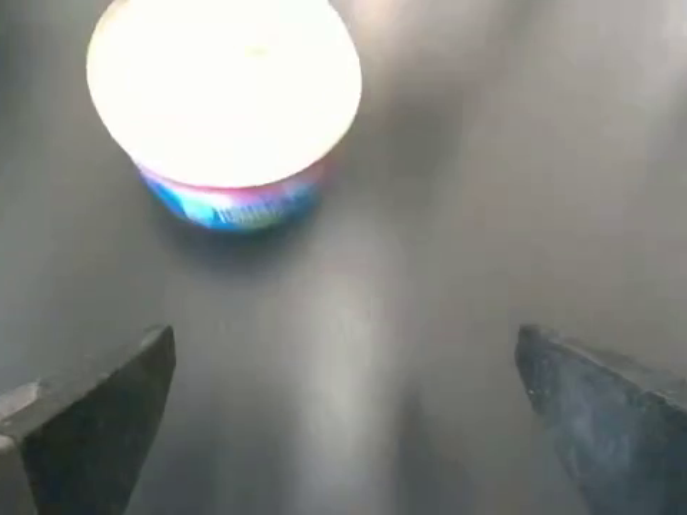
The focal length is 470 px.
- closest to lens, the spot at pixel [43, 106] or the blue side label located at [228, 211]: The blue side label located at [228, 211]
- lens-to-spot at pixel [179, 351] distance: 0.159 m
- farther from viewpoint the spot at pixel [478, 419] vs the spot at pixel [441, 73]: The spot at pixel [441, 73]
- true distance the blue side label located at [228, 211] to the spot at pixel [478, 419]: 0.114 m
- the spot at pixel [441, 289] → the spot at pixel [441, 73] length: 0.102 m
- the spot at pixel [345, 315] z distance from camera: 0.172 m
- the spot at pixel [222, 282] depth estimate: 0.169 m
